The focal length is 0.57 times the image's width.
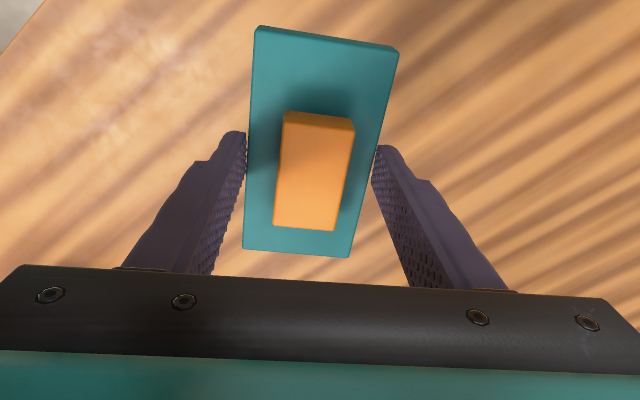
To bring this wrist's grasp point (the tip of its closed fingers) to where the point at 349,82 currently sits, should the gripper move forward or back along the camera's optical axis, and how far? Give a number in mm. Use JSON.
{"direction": "back", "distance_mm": 24}

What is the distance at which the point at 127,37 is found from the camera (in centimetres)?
36.1

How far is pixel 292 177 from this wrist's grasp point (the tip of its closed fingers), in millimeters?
25

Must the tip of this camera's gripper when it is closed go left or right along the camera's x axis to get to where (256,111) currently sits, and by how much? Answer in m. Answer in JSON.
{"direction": "left", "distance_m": 0.027}

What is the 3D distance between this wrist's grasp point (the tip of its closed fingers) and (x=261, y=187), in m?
0.033

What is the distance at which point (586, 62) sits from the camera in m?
0.388

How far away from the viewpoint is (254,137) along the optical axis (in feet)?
0.642

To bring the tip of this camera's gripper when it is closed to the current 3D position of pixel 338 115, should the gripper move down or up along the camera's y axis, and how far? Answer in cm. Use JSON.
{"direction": "up", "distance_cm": 2.1}

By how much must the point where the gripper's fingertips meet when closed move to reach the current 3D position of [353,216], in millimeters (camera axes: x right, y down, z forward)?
(26, 33, 18)

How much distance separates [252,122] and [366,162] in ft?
0.215

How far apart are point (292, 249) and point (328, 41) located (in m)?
0.125

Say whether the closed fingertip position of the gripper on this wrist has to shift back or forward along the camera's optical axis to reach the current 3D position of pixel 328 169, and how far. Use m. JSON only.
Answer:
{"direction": "back", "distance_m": 0.022}

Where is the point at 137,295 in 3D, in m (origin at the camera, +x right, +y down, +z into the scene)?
(-0.035, 0.018, 0.071)

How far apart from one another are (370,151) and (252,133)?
64 mm

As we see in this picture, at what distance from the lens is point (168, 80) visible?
0.381 metres

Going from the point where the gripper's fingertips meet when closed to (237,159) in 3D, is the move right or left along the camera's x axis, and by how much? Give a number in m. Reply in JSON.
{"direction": "left", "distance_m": 0.033}

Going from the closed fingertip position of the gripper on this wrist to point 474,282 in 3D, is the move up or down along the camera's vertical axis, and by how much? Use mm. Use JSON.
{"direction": "down", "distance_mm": 46}

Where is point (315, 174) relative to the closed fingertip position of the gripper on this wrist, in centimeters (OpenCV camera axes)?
(0.3, 1.0, -2.1)

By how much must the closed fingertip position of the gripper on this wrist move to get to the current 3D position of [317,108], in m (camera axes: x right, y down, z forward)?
(0.004, -0.024, -0.018)

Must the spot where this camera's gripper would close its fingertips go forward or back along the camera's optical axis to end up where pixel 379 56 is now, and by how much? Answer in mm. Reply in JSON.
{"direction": "back", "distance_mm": 30}
